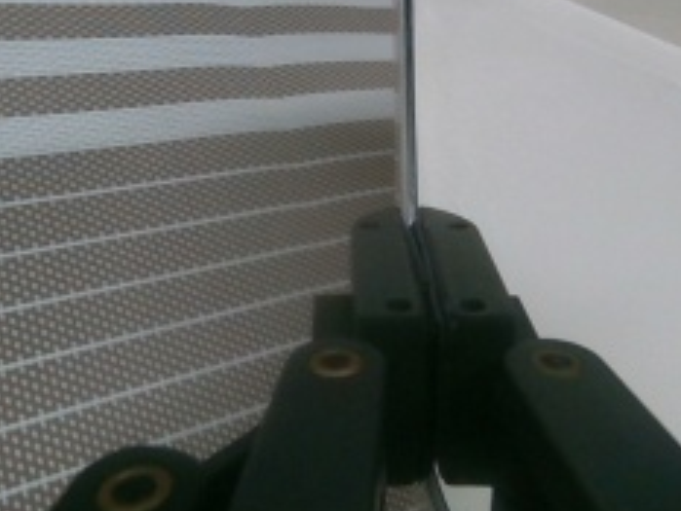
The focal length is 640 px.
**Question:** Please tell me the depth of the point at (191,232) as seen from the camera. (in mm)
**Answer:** around 167 mm

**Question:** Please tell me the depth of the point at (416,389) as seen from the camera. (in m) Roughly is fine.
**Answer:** around 0.08 m

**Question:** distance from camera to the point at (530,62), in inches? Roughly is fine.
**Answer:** around 7 in

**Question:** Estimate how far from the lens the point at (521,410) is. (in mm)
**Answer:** around 67 mm

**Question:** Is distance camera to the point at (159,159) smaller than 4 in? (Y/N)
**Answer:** N

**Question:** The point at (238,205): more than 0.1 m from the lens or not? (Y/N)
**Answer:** Y

